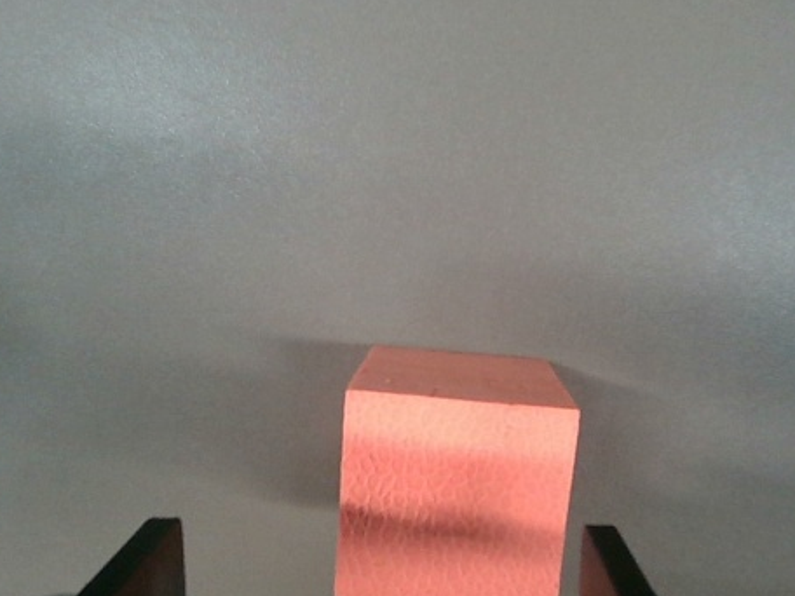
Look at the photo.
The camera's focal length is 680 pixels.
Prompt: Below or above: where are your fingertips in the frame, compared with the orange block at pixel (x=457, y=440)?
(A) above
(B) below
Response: B

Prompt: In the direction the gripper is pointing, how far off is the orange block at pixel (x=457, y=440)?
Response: 1.1 centimetres

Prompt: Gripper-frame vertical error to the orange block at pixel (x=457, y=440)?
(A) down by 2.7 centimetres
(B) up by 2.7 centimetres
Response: B

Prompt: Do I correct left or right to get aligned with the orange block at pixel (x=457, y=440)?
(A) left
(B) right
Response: B

